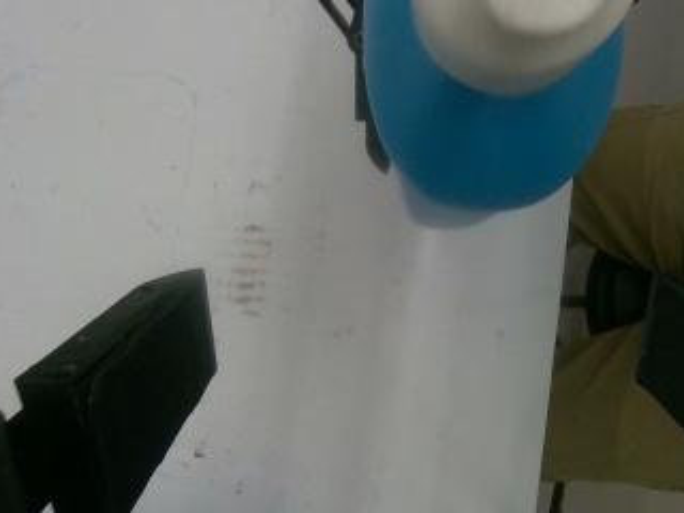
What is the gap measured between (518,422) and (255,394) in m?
0.201

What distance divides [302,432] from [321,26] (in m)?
0.323

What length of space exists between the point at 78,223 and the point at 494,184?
392 millimetres

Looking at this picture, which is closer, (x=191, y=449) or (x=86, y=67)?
(x=191, y=449)

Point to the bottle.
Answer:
[490, 118]

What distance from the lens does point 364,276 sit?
0.360 meters

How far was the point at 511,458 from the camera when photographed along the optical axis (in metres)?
0.335

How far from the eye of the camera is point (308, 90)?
0.377 meters

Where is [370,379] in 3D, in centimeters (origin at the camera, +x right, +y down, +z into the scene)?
(2.3, 9.4, 35.4)

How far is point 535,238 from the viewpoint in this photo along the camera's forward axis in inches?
13.48

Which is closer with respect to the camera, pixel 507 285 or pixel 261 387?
pixel 507 285

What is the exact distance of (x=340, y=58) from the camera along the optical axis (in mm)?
375

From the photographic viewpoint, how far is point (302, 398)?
0.361 metres

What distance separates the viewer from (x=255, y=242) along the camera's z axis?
1.230ft

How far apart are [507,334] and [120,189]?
33.1cm

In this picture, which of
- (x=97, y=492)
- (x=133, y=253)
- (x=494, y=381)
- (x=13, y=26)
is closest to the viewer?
(x=97, y=492)

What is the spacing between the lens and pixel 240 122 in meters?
0.384

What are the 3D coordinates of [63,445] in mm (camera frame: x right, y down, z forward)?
(-36, 25, 63)
